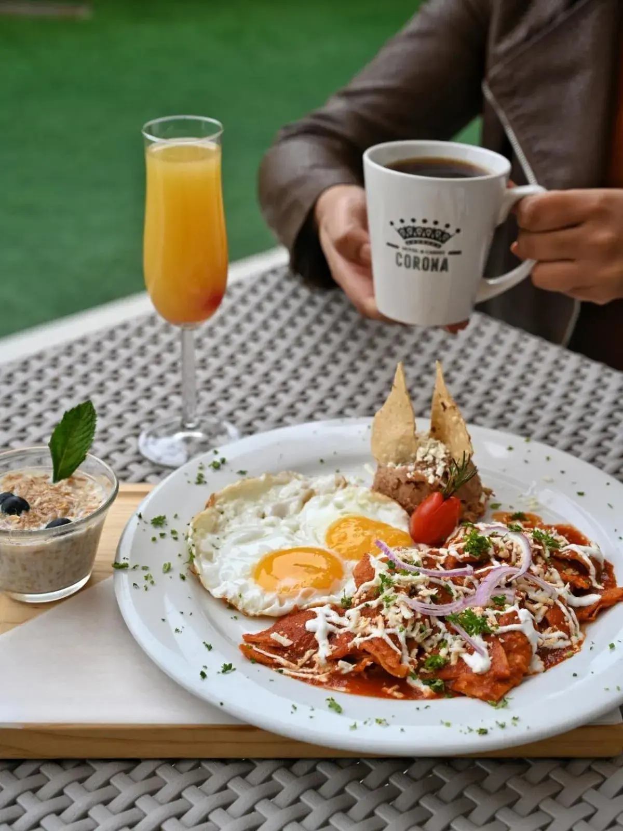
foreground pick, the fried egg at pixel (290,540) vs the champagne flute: fried egg
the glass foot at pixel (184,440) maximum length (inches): 2.4
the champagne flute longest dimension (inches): 8.2
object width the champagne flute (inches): 1.9
